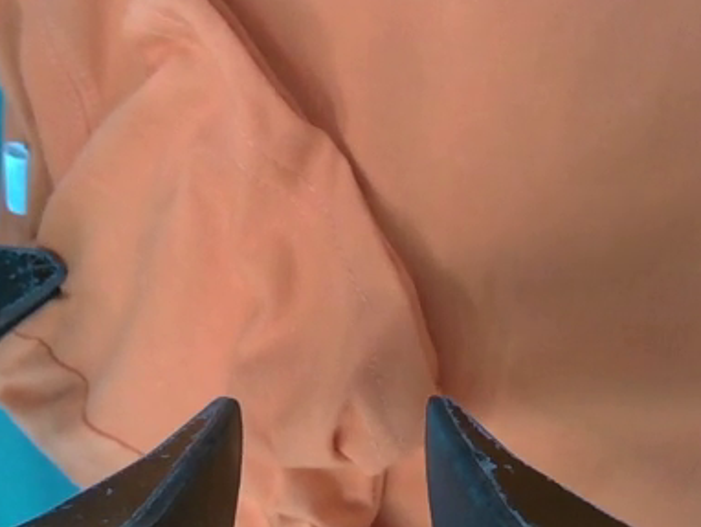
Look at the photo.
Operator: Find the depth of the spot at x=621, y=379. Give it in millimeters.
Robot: 142 millimeters.
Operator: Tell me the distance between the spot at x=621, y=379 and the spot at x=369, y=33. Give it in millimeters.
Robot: 93 millimeters.
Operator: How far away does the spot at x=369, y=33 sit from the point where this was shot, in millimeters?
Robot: 167 millimeters.
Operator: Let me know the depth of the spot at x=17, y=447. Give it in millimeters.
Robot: 357 millimeters.
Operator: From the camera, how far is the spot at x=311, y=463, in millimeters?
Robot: 185 millimeters.
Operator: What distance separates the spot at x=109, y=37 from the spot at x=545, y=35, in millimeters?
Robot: 140 millimeters.
